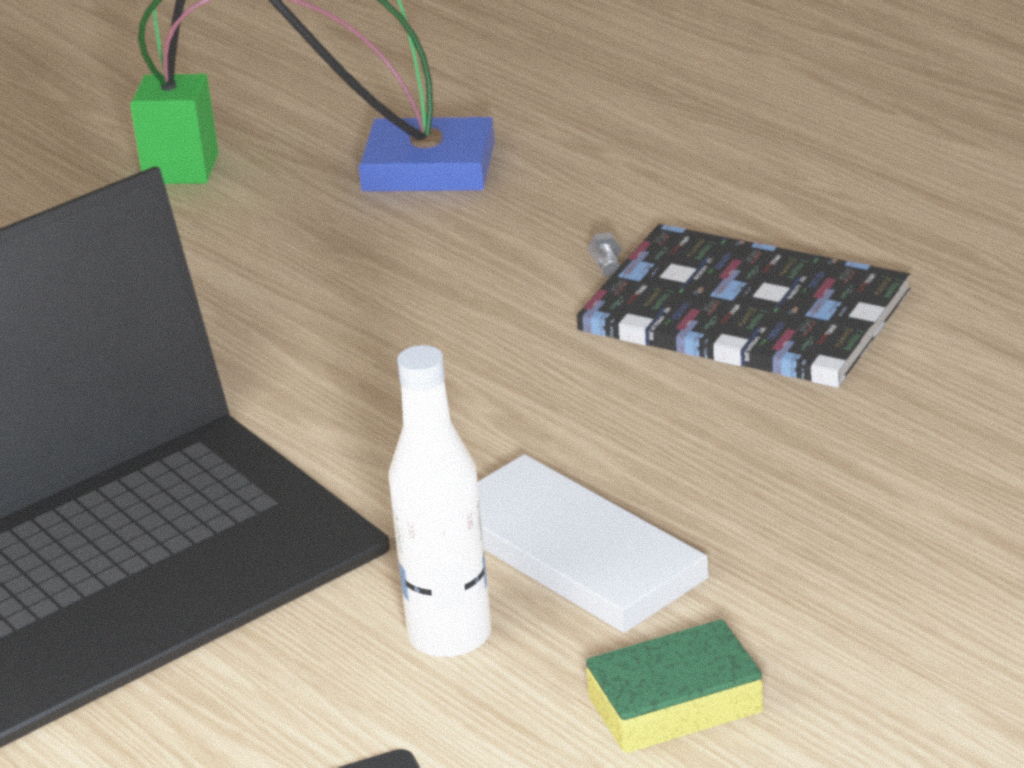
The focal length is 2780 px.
Measured point to point, the bolt seen at (605, 252) and the book seen at (746, 304) are 15 centimetres apart.
Measured point to point, the box seen at (583, 544) and the point at (794, 599) are 16 centimetres apart.
Measured point to point, the bottle seen at (437, 517) and the point at (739, 671) are 23 centimetres apart.
